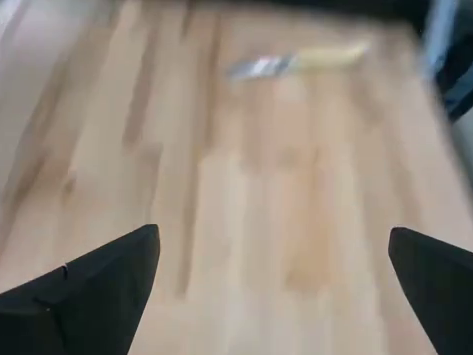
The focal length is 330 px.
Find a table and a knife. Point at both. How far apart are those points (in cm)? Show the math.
Table: at (273, 249), depth ≈ 32.1 cm
Knife: at (299, 61), depth ≈ 45.8 cm
Gap in the image plane ≈ 24.3 cm
Depth gap = 45.8 - 32.1 = 13.7 cm
Distance = √(gap in the image plane² + depth gap²) = √(24.3² + 13.7²) = 27.9 cm
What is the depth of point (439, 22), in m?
0.470
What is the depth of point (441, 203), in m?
0.378
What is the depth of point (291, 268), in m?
0.314
